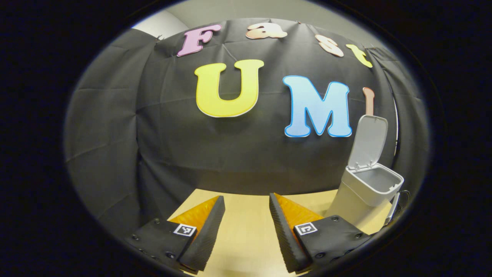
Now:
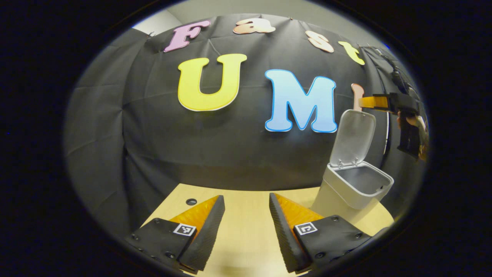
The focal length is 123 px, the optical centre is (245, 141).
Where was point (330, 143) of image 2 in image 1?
[347, 147]
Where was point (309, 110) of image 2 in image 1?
[326, 116]
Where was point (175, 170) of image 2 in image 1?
[191, 175]
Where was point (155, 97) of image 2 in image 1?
[171, 103]
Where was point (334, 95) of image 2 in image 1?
[348, 100]
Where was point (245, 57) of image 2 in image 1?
[262, 63]
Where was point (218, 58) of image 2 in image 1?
[235, 64]
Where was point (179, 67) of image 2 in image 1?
[195, 72]
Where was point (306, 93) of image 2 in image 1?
[322, 98]
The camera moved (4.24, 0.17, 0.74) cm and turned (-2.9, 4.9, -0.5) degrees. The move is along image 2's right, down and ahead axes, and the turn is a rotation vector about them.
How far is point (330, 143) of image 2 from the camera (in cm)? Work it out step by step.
In image 1: (347, 147)
Lens distortion: too large to triangulate
Estimated depth ≈ 50.4 cm
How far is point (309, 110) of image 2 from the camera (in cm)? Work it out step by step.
In image 1: (326, 116)
Lens distortion: too large to triangulate
Estimated depth ≈ 47.6 cm
